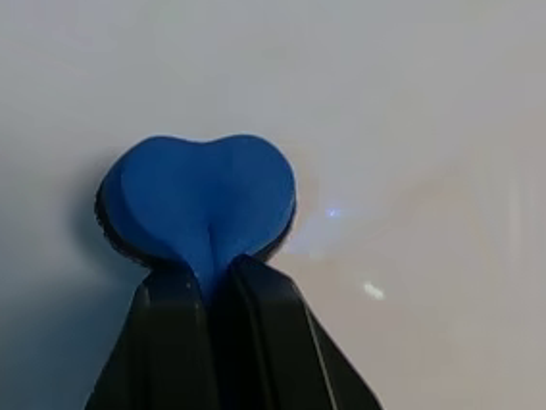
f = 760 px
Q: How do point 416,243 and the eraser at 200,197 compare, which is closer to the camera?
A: The eraser at 200,197.
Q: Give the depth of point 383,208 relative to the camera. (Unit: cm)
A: About 17.3 cm.
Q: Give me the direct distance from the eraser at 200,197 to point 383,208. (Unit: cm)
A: About 5.2 cm.
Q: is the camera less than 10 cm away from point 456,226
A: No.
